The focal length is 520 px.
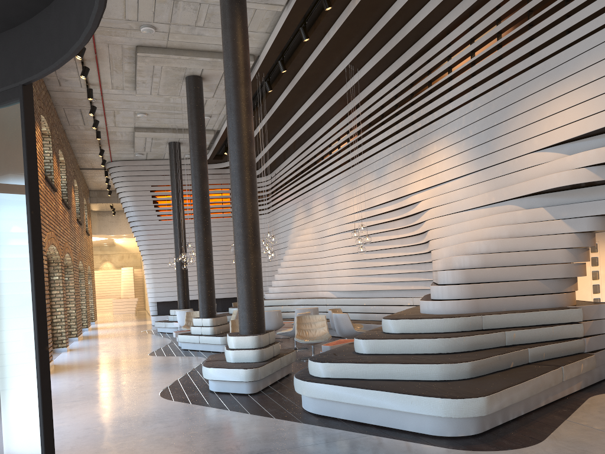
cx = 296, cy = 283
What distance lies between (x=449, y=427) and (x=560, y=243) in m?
3.18

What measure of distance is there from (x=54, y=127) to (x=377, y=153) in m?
8.03

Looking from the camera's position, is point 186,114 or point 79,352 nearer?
point 79,352

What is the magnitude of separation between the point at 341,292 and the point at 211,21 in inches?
268

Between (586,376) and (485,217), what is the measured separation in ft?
8.15

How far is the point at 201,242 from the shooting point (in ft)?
37.3

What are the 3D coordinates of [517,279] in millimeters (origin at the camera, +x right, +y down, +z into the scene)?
(2692, -42, 6334)

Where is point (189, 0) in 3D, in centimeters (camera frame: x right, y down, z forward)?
(-172, -454, 838)

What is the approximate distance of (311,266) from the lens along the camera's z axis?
47.3 feet

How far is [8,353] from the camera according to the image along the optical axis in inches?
105

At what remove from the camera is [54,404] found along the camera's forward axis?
6748 millimetres

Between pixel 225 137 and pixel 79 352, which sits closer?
pixel 79 352

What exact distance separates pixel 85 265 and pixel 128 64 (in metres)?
10.9

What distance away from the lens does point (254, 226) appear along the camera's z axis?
722 centimetres

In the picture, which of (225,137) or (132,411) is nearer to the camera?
(132,411)

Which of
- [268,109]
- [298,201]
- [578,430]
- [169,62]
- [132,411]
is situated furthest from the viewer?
[298,201]

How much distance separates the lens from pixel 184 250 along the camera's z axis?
16.5 metres

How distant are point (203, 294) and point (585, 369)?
25.2 ft

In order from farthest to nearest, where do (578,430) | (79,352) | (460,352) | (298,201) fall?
(298,201) → (79,352) → (460,352) → (578,430)

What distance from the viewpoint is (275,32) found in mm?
9647

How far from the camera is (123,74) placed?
37.5ft

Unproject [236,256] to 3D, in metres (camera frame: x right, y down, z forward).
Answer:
(-0.83, -0.38, 7.24)

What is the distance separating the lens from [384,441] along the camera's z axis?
14.6 ft
